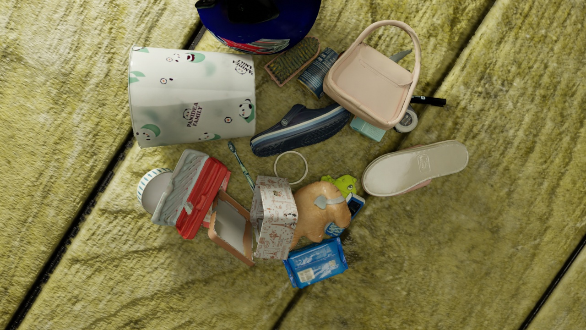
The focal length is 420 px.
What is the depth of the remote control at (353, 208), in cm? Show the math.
Edges: (359, 196), (329, 236)
True size parallel to the image plane: about 12.6 cm
Apparent size = sqrt((359 - 329)^2 + (236 - 196)^2) = 50 px
Distance = focal length * true size / apparent size = 420 * 12.6 / 50 = 105.8 cm
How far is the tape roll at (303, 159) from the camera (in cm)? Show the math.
Edges: (273, 167), (308, 167)
True size parallel to the image plane: about 8.8 cm
Apparent size = 308 - 273 = 35 px
Distance = focal length * true size / apparent size = 420 * 8.8 / 35 = 105.6 cm
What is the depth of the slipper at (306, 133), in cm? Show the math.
Edges: (250, 142), (350, 114)
True size parallel to the image plane: about 25.3 cm
Apparent size = sqrt((350 - 250)^2 + (142 - 114)^2) = 104 px
Distance = focal length * true size / apparent size = 420 * 25.3 / 104 = 102.2 cm
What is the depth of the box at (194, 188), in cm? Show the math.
Edges: (217, 159), (179, 233)
True size parallel to the image plane: about 19.6 cm
Apparent size = sqrt((217 - 179)^2 + (233 - 159)^2) = 83 px
Distance = focal length * true size / apparent size = 420 * 19.6 / 83 = 99.2 cm
